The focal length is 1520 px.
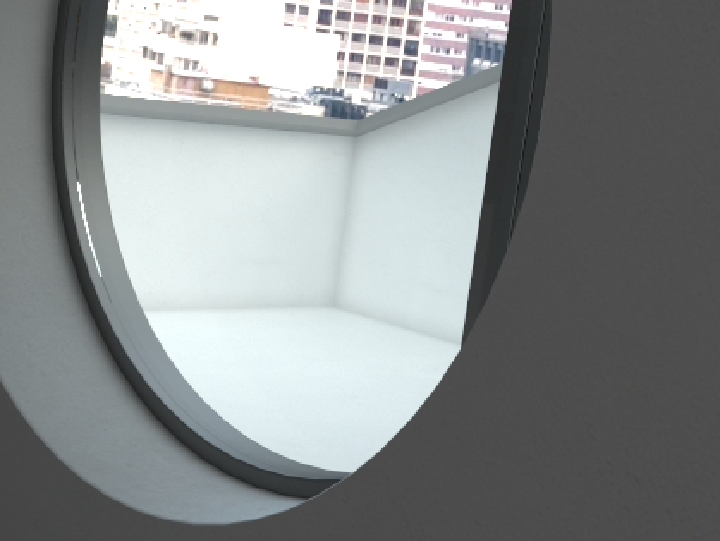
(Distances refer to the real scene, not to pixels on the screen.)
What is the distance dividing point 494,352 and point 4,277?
4.21 feet

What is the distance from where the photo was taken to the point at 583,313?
1850 mm

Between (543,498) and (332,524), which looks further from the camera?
(332,524)

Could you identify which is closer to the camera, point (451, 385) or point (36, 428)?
point (451, 385)

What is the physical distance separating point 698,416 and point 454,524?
0.40 metres

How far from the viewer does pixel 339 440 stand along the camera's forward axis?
20467mm

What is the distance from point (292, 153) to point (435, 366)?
3707 millimetres

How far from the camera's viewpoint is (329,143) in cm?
2228

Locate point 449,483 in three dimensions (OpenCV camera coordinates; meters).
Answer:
(0.12, 0.28, 2.00)

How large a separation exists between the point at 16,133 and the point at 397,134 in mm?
19444

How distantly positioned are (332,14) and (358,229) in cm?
1020

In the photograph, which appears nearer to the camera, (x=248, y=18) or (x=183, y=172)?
(x=183, y=172)

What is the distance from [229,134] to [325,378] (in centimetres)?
374

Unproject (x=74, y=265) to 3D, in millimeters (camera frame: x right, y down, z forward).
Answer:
(-565, -11, 3030)

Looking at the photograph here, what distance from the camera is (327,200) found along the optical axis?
22.3m

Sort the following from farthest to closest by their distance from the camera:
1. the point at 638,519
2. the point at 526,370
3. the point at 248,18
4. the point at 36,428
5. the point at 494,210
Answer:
the point at 248,18
the point at 494,210
the point at 36,428
the point at 526,370
the point at 638,519

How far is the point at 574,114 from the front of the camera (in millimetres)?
1859

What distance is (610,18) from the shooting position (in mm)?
1820

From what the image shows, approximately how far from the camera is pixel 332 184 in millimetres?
22352

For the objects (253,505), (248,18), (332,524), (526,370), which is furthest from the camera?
(248,18)

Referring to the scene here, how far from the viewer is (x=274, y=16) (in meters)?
31.2

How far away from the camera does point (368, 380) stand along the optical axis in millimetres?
21289

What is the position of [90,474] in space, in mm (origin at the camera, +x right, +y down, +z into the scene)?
(-454, 343, 2586)
